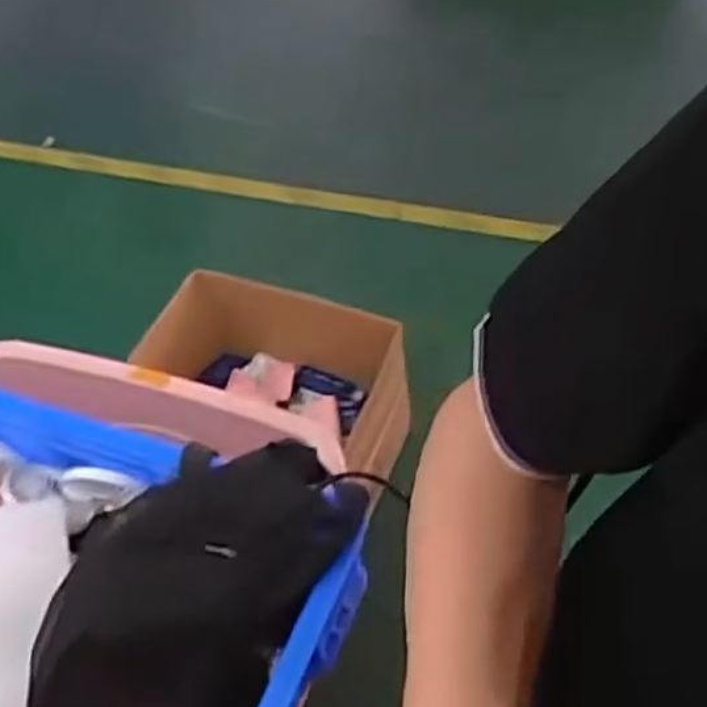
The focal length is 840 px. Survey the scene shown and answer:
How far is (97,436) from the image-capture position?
75.9cm

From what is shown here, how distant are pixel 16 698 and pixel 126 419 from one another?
34.2cm

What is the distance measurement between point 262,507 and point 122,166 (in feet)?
3.813

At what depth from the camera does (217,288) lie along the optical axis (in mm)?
1168

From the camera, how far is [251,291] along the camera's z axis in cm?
117.3

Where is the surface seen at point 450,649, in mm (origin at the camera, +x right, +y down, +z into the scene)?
(35, 106, 299)

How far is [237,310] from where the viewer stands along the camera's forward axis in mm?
1187

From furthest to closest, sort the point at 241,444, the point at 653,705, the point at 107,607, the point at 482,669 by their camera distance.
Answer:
the point at 241,444 > the point at 107,607 > the point at 653,705 > the point at 482,669

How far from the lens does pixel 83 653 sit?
0.626 metres

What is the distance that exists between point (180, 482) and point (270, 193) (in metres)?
1.004

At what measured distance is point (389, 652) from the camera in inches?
40.20

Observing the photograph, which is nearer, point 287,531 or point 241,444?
point 287,531

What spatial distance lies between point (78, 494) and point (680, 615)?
52.4cm

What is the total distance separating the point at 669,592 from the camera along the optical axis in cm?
47.6

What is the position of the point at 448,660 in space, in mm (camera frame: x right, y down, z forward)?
(34, 108, 294)

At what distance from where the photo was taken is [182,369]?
1.257 metres

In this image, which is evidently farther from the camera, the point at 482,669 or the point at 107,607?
the point at 107,607

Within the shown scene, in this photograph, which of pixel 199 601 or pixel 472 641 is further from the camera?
pixel 199 601

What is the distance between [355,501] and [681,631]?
0.279 m

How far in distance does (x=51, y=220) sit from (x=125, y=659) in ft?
4.648

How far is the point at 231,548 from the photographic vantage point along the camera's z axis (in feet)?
2.126

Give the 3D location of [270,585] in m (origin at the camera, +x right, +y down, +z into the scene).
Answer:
(-0.063, 0.176, 0.638)

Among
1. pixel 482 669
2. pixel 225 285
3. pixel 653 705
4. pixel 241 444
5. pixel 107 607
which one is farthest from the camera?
pixel 225 285
